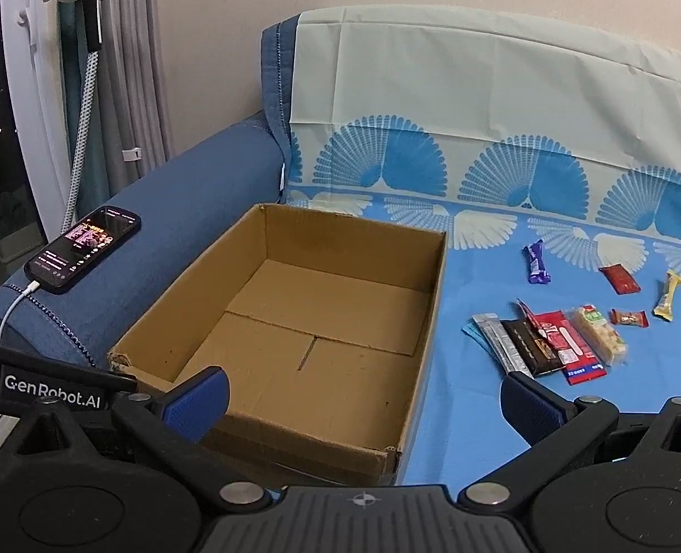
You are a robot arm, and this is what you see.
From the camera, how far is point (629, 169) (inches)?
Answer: 26.1 inches.
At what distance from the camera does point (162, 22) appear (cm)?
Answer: 92.9 centimetres.
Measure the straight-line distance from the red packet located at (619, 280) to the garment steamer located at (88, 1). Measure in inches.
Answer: 45.4 inches.
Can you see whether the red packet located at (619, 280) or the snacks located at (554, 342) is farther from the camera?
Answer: The red packet.
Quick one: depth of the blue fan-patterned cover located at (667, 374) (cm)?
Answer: 44.5 centimetres.
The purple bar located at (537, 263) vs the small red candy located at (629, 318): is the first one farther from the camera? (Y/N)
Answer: Y.
